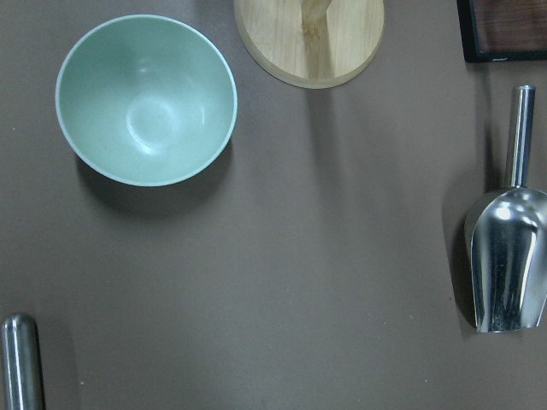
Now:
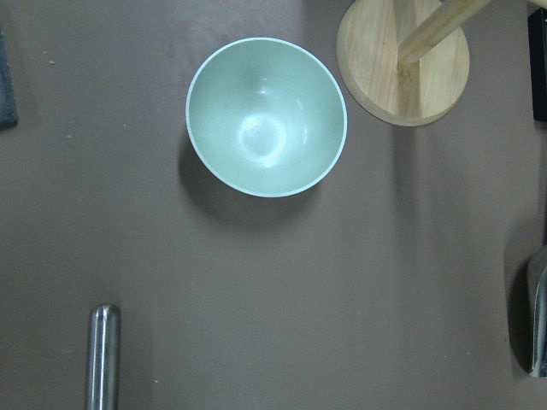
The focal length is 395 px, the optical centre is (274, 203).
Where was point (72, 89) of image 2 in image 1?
out of view
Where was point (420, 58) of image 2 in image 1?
[327, 12]
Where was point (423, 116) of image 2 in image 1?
[336, 76]
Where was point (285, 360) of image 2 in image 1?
[215, 346]
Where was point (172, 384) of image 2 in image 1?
[98, 385]
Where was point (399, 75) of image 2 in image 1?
[305, 34]
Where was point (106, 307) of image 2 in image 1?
[15, 318]
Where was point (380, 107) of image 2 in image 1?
[287, 71]
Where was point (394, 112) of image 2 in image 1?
[303, 75]
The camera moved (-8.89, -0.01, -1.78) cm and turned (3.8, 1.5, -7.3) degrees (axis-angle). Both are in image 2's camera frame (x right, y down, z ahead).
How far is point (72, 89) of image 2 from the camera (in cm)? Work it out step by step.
Match in image 1: out of view, so can't triangulate
Estimated depth ~ 34.4 cm
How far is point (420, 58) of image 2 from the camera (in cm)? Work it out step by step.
Match in image 1: (327, 12)
Lens distortion: small
With the camera's turn undone = (327, 12) rotated by (-3.8, -1.5, 7.3) degrees = (337, 51)
Parallax in x = 337 - 420 = -83 px
Pixels from centre = 337 - 274 = 63 px
Depth = (focal length * move right - pixels from centre * move ahead) / parallax = (395 * (-8.89) - 63 * (-1.78)) / (-83) = (-3511.55 - (-112.14)) / (-83) = -3399.41 / (-83) = 41.0 cm
